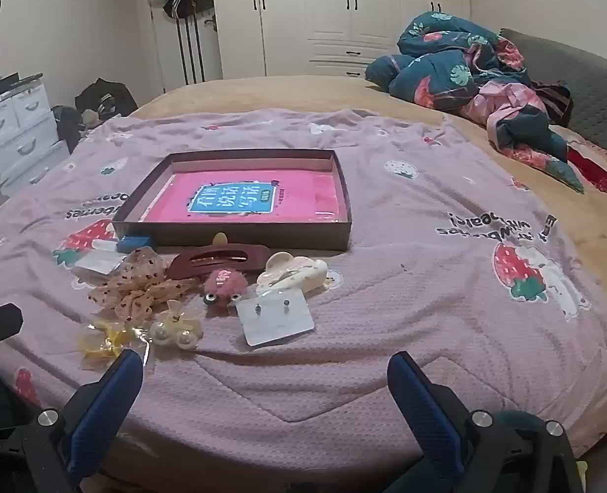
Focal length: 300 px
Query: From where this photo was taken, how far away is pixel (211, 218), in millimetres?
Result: 405
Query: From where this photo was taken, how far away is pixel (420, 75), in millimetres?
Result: 1074
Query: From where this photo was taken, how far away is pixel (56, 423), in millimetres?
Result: 50
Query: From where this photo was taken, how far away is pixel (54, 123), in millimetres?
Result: 1166
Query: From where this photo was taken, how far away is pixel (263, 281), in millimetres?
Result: 282
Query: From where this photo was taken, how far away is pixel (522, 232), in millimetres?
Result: 390
